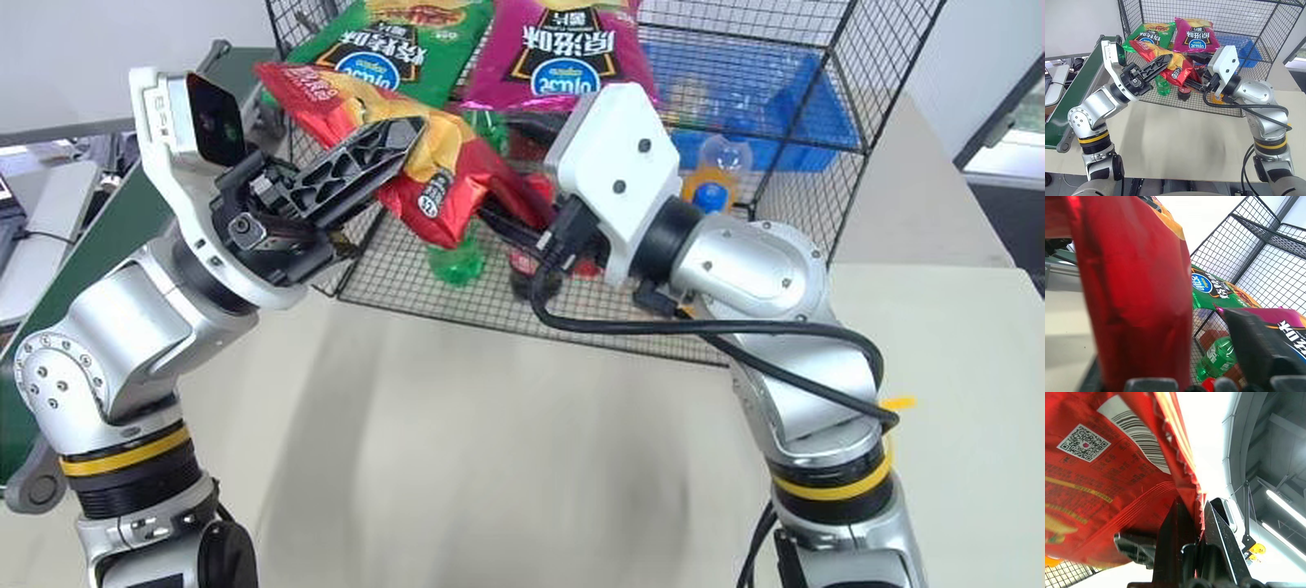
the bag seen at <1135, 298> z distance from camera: 5.4 cm
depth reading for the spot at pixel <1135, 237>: 5.6 cm
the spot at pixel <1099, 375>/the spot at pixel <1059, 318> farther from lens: the spot at pixel <1059, 318>
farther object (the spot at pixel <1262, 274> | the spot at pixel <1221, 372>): the spot at pixel <1262, 274>
